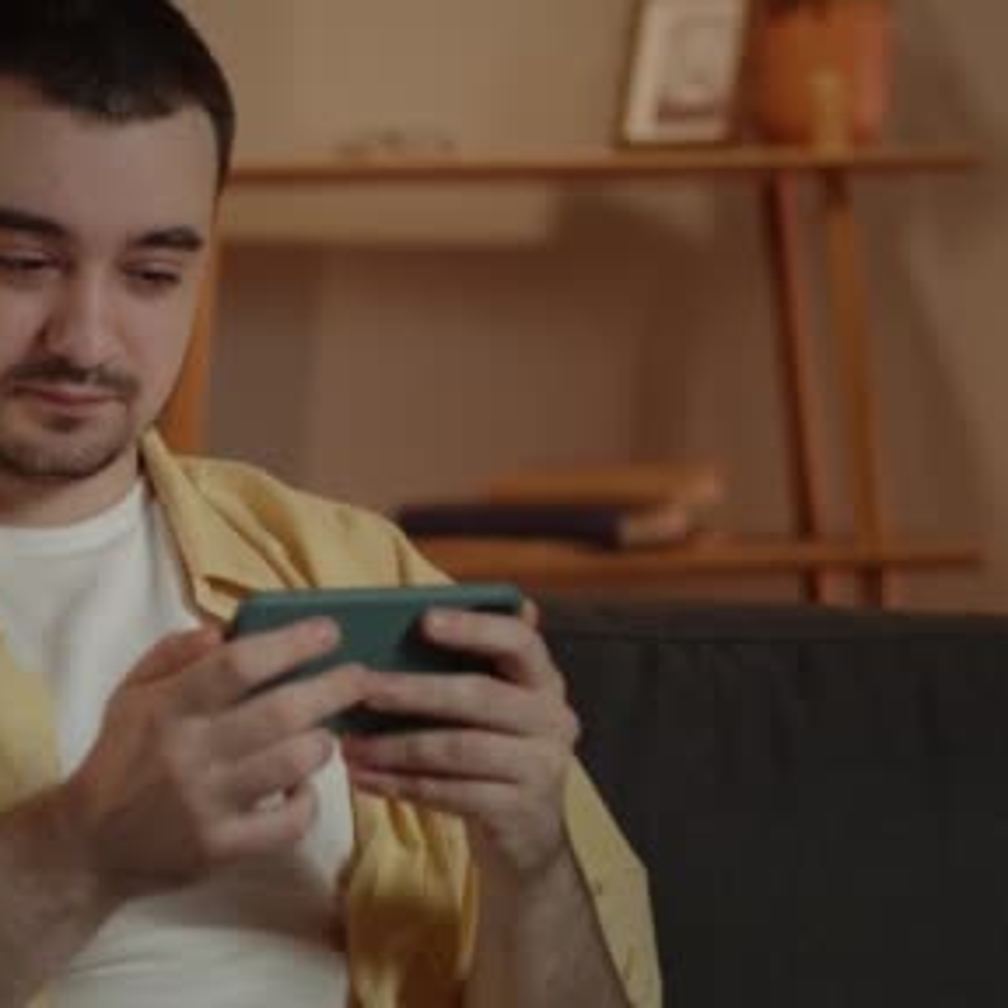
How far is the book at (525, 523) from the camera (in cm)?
305.9
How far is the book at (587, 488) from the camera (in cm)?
310.7
